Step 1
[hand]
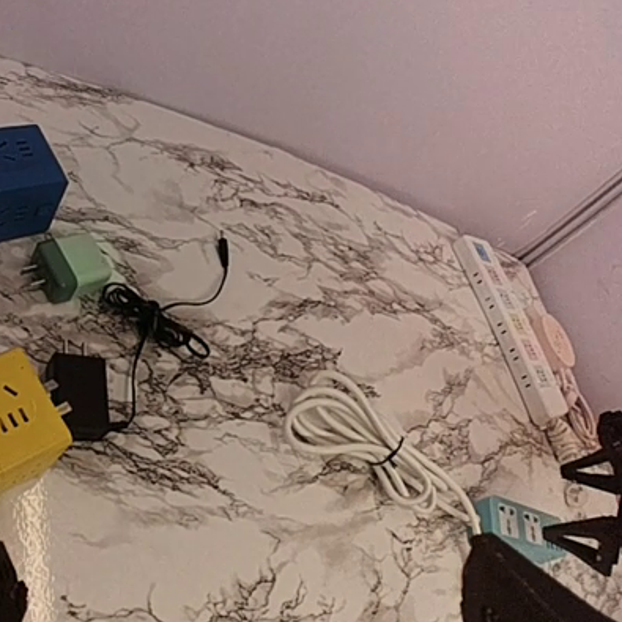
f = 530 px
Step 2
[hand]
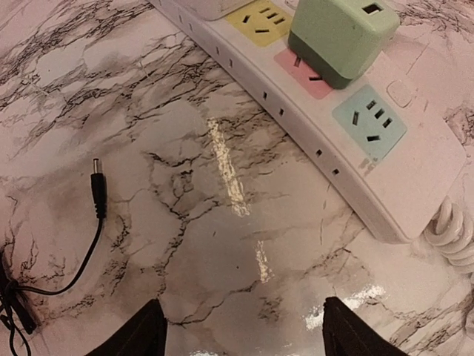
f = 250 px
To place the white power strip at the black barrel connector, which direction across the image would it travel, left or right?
Left.
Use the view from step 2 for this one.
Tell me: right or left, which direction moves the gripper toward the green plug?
Right.
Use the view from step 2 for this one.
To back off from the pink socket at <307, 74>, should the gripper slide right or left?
Left.
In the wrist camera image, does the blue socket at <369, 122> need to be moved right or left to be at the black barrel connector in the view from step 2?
Left.
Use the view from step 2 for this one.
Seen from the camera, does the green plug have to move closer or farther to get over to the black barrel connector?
Farther.
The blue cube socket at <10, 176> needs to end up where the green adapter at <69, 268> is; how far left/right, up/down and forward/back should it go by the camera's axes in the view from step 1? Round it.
0.04 m right, 0.06 m down, 0.03 m forward.
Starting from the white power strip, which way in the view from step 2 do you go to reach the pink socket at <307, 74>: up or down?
Up.
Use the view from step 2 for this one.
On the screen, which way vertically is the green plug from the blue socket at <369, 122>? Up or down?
Up.
